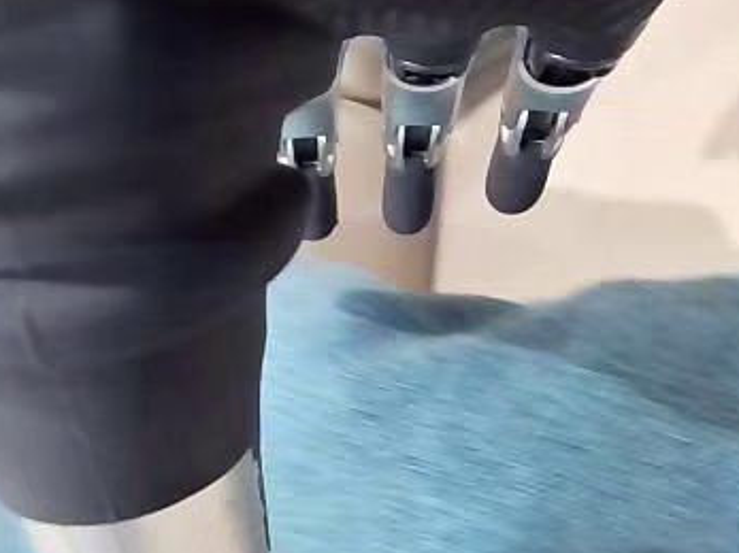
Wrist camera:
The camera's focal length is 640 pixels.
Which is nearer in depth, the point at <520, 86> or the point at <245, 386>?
The nearer one is the point at <245, 386>.
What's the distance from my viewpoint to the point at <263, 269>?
Estimated at 61 mm.
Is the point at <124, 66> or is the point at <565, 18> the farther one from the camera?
The point at <565, 18> is the farther one.
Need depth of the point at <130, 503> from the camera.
It's roughly 65 mm from the lens.
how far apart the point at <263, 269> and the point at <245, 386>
I get 15 mm.
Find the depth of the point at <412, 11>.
Depth: 76 mm.
